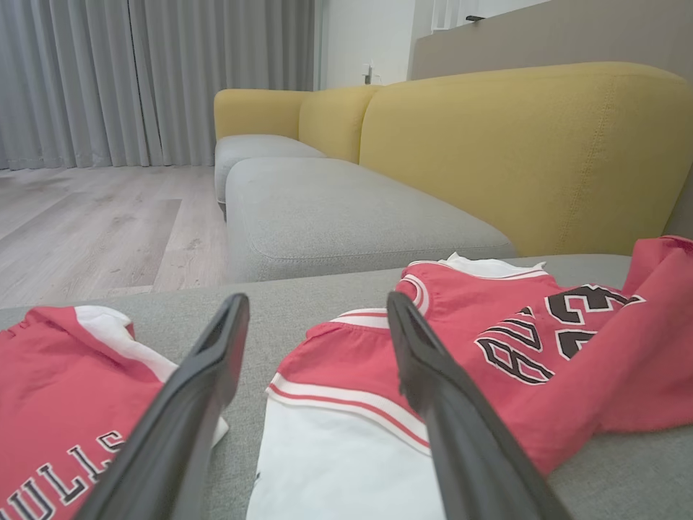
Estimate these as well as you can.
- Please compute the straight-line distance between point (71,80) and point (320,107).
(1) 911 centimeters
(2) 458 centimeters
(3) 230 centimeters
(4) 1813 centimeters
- (3)
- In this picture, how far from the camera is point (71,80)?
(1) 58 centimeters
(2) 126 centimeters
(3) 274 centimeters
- (3)
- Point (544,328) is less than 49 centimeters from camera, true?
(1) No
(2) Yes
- (2)
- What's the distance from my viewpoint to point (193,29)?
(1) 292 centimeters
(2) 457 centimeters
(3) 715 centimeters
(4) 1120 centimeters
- (1)
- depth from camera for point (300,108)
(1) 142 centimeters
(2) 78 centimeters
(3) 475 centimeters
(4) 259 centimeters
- (4)
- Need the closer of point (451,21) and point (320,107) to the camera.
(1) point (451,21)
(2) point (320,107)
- (1)
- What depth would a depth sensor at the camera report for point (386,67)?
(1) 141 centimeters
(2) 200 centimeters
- (2)
